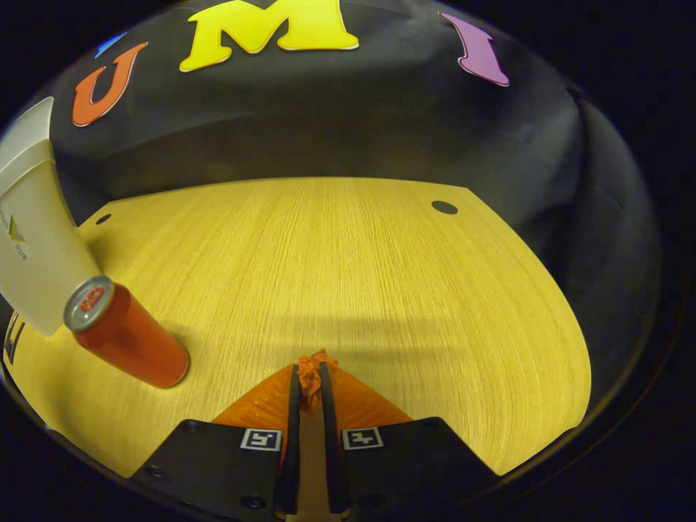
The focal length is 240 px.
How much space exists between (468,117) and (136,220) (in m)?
0.783

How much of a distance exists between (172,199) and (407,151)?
1.840 ft

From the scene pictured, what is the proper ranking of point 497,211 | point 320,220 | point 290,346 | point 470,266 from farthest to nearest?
1. point 497,211
2. point 320,220
3. point 470,266
4. point 290,346

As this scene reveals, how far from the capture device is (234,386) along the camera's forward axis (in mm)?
153

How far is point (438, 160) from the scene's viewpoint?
0.473 metres

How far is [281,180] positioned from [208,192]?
174 millimetres

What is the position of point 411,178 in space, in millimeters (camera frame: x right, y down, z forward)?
(161, -226, 523)

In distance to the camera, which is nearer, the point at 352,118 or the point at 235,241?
the point at 235,241

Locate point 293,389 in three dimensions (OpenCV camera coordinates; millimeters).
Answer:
(-25, 73, 97)

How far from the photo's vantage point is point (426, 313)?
9.35 inches

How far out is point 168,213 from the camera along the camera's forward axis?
1.198ft

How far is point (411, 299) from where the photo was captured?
25.2cm

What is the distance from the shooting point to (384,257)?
30.5 cm

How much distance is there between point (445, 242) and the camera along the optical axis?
1.132 ft

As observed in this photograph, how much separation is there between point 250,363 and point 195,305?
0.104 metres

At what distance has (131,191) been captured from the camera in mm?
414

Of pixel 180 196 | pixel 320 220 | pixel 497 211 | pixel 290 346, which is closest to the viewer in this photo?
pixel 290 346

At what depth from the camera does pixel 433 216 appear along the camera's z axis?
1.328 ft

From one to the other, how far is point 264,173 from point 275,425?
53.5 cm

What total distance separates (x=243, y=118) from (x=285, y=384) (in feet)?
1.644

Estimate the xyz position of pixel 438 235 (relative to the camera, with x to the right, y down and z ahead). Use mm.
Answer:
(149, -48, 359)

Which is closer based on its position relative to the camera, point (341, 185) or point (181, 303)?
point (181, 303)

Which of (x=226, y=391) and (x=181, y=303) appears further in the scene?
(x=181, y=303)
